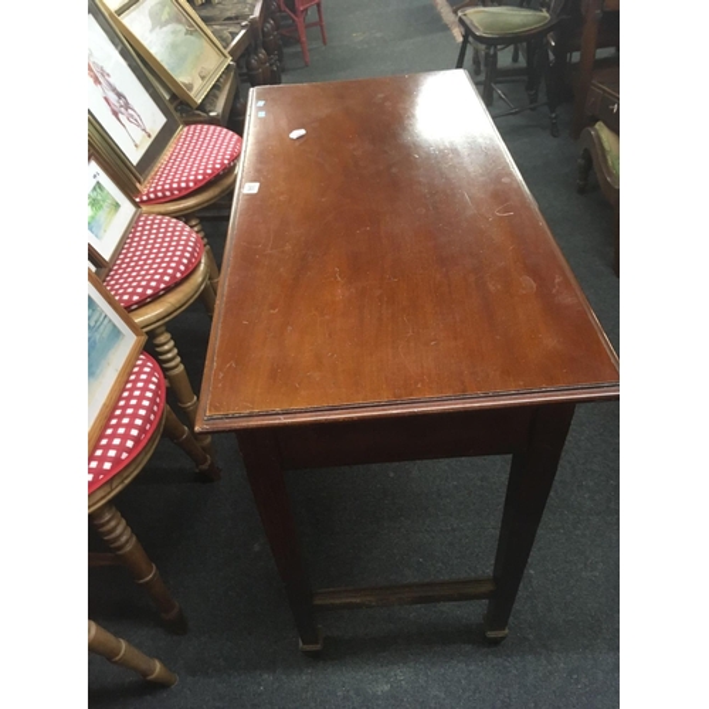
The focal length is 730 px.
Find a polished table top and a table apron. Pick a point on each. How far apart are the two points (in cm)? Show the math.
Polished table top: pixel (390, 265), depth: about 118.7 cm
Table apron: pixel (403, 438), depth: about 105.6 cm
Offset in the image plane: about 26.7 cm
Depth offset = 118.7 - 105.6 = 13.1 cm
Distance = sqrt(offset in the image plane^2 + depth offset^2) = sqrt(26.7^2 + 13.1^2) = 29.7 cm
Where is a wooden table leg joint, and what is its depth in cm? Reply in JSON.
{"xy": [406, 594], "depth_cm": 137.2}
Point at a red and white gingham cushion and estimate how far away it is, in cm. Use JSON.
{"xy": [129, 423], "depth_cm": 127.5}
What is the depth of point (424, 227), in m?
1.26
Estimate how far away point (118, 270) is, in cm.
157.5
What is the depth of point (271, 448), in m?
1.03
